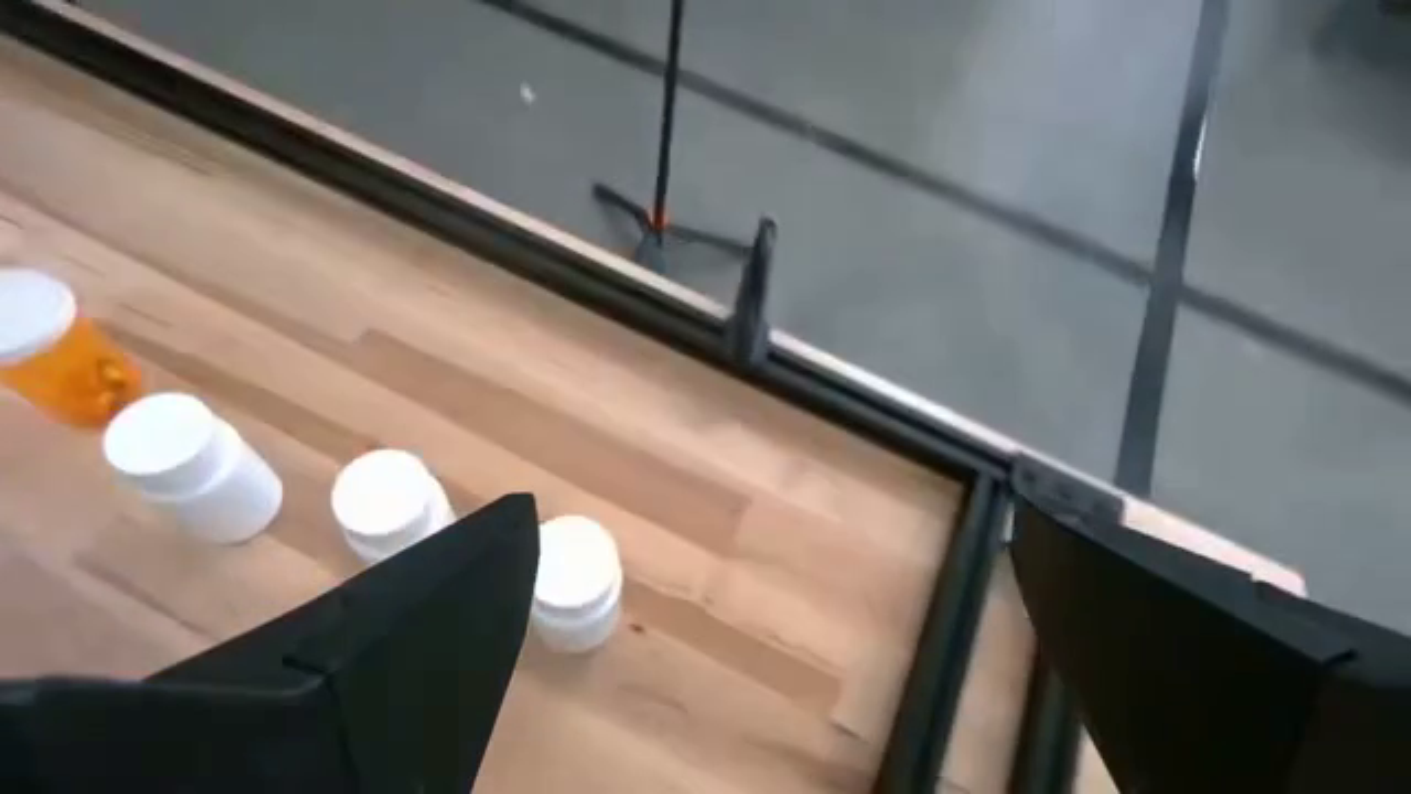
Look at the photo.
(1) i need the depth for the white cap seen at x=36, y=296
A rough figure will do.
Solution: 0.29 metres.
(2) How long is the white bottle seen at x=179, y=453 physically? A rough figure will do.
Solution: 0.07 metres.
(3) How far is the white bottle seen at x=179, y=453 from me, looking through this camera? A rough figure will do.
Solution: 0.27 metres.
